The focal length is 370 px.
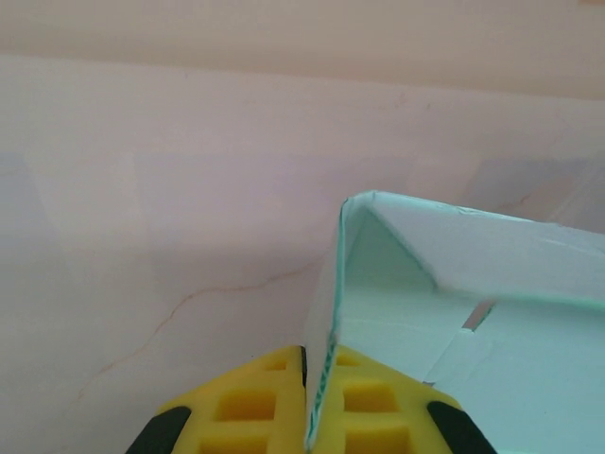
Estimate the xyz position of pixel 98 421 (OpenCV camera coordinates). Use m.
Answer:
(-0.082, 0.078, 0.147)

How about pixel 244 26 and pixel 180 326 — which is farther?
pixel 244 26

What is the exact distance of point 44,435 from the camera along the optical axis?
0.141 metres

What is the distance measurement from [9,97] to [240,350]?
290 mm

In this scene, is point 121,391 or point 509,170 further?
point 509,170

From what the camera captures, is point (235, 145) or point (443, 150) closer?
point (235, 145)

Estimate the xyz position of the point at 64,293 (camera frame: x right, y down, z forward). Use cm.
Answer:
(-11.9, 3.4, 18.4)

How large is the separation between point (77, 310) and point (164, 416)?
14.7 cm

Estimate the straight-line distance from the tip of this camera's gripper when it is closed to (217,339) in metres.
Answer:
0.099

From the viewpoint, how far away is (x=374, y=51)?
1.460 feet

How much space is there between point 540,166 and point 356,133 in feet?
0.622

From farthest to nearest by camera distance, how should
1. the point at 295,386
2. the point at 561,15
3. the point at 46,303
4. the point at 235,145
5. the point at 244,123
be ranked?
the point at 561,15
the point at 244,123
the point at 235,145
the point at 46,303
the point at 295,386

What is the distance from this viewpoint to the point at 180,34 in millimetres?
384

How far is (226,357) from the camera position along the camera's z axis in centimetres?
17.5

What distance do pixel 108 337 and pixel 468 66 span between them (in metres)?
0.512

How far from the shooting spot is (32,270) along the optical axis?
0.624ft

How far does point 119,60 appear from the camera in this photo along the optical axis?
38.0 centimetres

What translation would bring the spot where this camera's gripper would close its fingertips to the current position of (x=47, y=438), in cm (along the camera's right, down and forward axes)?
(-9.9, 4.6, 4.7)

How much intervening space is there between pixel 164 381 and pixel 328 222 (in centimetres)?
14.1

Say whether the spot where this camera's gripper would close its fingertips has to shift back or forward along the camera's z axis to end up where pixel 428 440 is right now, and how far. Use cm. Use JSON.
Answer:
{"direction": "back", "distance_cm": 4.0}

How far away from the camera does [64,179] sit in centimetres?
24.2

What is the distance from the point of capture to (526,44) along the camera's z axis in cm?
48.4

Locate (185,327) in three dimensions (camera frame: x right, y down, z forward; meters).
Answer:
(-0.058, 0.050, 0.182)

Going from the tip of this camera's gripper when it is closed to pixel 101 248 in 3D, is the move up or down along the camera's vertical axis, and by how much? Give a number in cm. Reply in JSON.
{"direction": "up", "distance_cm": 2.3}

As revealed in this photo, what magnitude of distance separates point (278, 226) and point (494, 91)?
1.396 ft

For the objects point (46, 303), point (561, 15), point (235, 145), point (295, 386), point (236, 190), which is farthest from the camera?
point (561, 15)

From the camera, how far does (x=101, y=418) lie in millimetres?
148
